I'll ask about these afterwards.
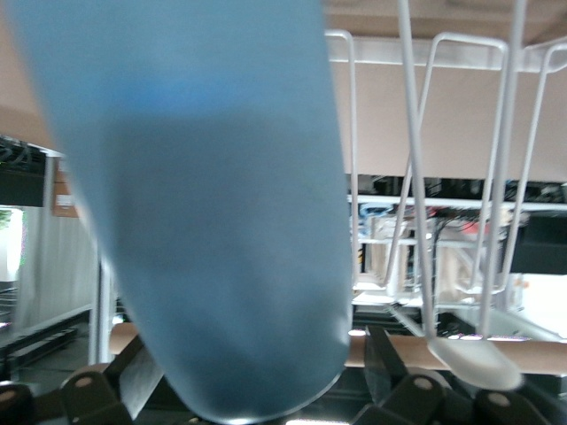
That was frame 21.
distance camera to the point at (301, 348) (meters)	0.126
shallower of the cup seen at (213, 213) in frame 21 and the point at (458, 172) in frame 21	cup seen at (213, 213) in frame 21
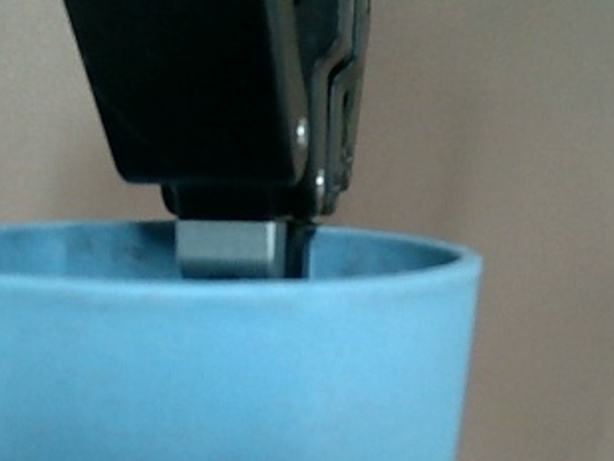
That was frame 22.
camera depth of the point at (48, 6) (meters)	0.421
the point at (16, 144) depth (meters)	0.414
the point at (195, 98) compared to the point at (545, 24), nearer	point at (195, 98)
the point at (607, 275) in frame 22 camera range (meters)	0.488
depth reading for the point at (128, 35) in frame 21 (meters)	0.089
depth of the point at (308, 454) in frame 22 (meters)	0.086
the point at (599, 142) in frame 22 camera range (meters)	0.489
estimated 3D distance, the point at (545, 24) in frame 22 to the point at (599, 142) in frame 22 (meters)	0.077
